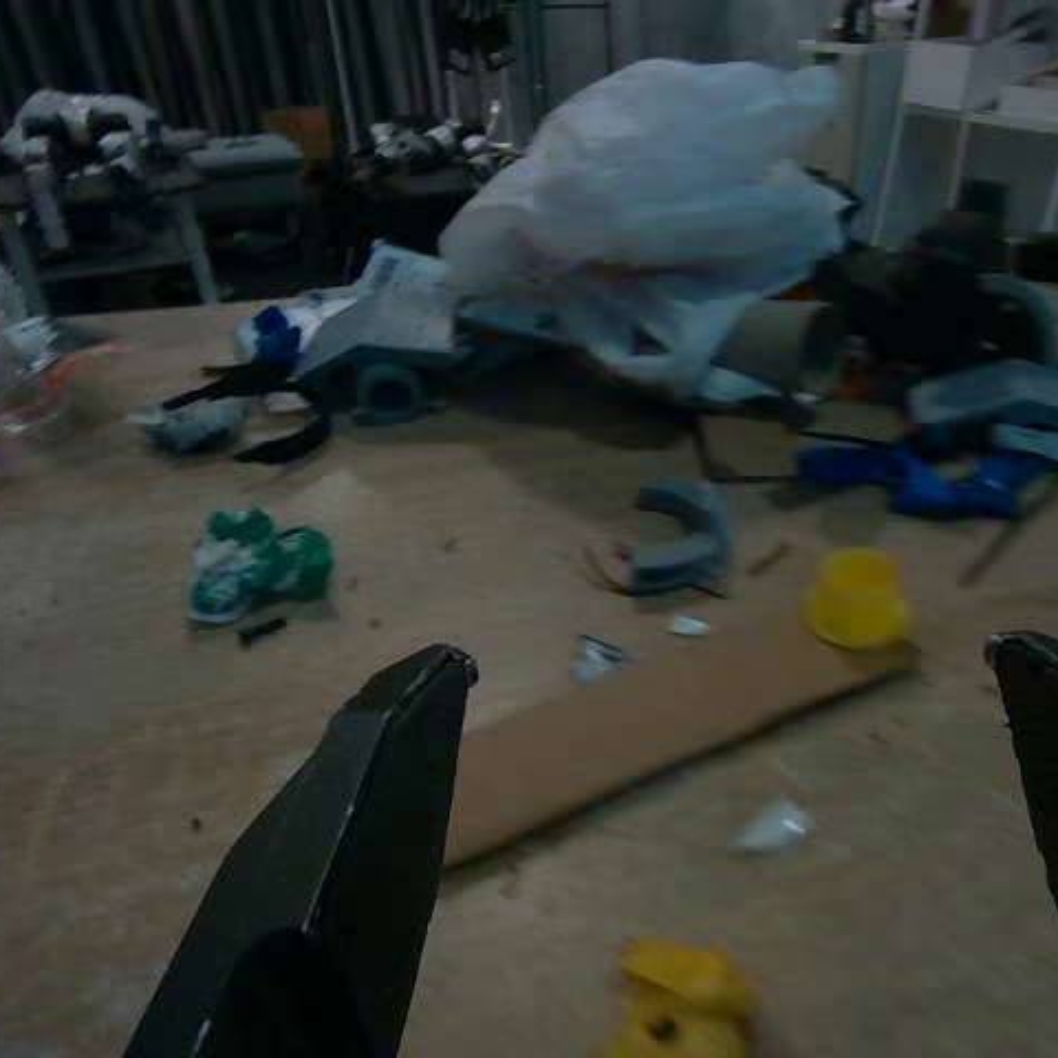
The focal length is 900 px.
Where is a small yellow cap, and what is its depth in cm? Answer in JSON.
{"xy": [858, 598], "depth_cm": 28.3}
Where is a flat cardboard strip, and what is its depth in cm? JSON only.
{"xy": [662, 724], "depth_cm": 24.3}
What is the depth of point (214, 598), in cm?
29.0
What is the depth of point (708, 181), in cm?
39.4
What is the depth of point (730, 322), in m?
0.41
